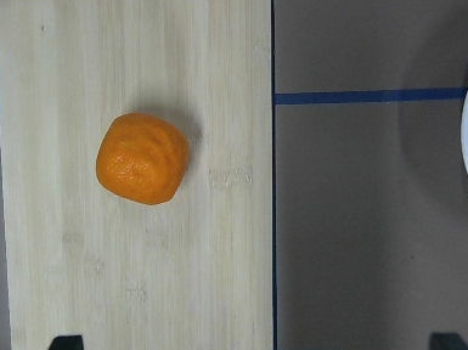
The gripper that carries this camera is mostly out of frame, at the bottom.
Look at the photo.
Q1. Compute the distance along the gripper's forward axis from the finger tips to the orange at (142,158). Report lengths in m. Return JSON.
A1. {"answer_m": 0.273}

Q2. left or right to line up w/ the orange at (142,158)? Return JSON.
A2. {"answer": "left"}

